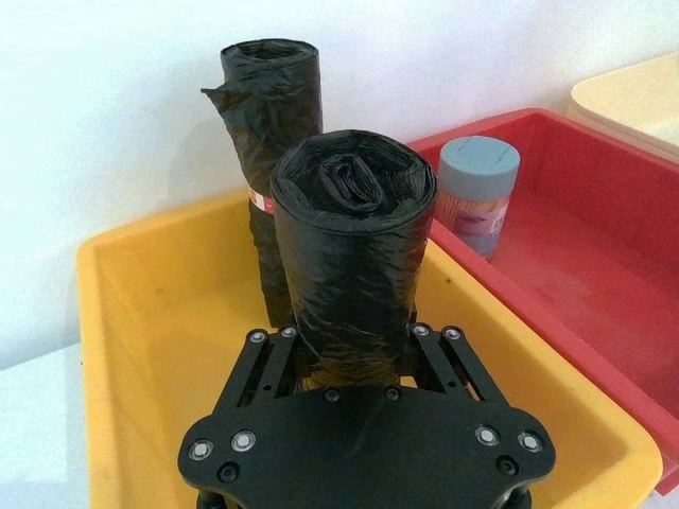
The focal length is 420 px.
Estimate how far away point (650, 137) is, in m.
0.286
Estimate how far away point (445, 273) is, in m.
0.212
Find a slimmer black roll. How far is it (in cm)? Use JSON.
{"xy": [272, 118], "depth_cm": 19.0}
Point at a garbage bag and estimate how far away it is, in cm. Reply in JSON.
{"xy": [357, 245], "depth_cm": 10.4}
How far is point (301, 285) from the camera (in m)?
0.126
